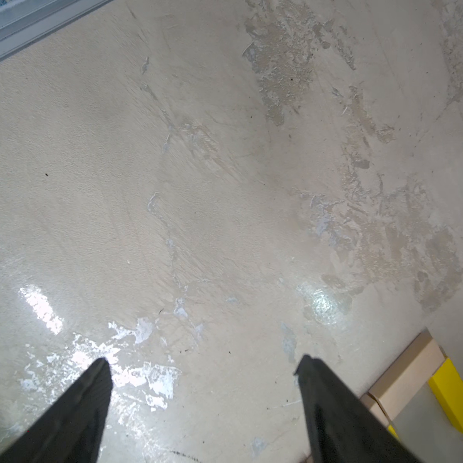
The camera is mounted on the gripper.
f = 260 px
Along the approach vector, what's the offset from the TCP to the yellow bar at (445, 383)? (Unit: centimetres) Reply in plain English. Moving straight along its axis, the tool tip reaches the level of the yellow bar at (445, 383) after 11.7 centimetres.
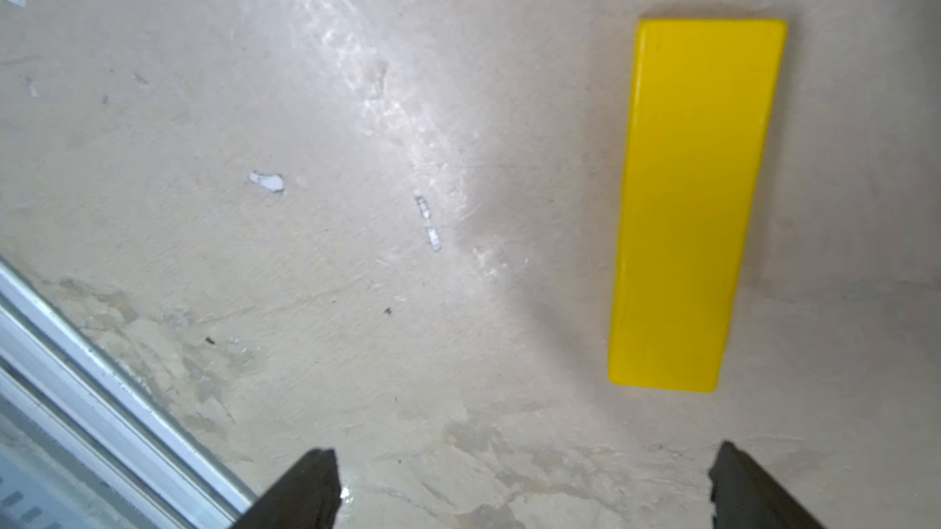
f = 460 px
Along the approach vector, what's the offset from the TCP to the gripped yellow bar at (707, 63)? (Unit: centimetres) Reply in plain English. Moving straight along its axis, the tool tip reaches the level of the gripped yellow bar at (707, 63) after 3.8 centimetres.
